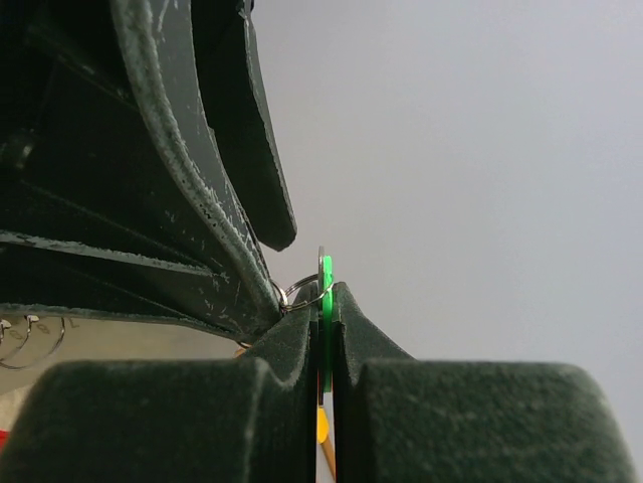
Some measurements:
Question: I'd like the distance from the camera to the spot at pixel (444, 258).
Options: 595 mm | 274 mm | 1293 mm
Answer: 595 mm

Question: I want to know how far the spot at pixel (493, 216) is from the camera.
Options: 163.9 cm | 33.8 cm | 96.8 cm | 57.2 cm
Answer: 57.2 cm

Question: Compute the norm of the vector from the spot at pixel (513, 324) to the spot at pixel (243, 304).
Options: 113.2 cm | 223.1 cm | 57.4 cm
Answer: 57.4 cm

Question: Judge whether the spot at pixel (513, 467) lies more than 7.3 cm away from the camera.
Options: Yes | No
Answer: No

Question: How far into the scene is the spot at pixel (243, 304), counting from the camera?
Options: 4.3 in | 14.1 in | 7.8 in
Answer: 4.3 in

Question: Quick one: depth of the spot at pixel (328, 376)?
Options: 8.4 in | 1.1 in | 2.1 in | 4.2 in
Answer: 4.2 in

